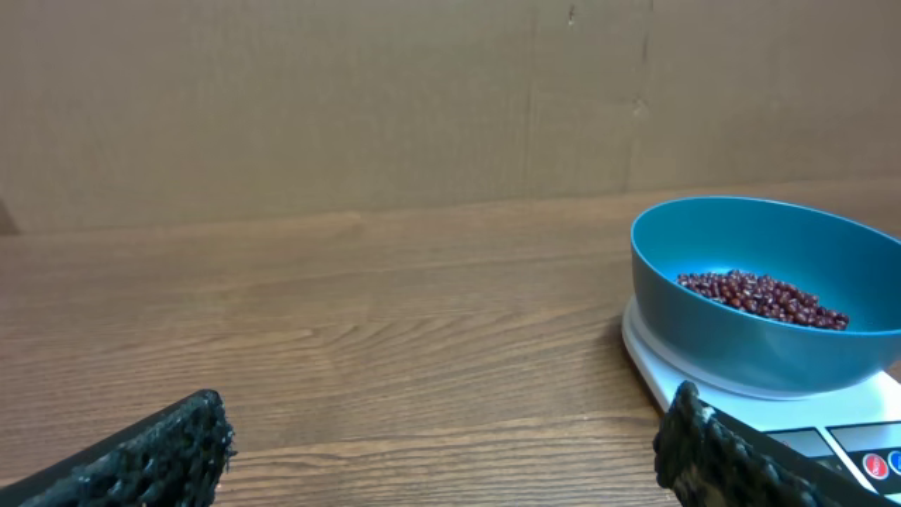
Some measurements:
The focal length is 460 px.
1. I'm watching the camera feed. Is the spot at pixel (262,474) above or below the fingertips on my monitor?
below
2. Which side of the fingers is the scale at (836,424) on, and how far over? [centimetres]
23 right
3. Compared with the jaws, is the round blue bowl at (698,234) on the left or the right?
right
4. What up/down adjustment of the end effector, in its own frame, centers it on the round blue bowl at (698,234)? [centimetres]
7 down
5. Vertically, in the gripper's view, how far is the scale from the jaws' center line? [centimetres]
14 down
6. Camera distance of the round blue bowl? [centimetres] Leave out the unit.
37
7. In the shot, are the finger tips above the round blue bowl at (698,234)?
no
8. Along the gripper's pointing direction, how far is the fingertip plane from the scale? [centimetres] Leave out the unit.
13
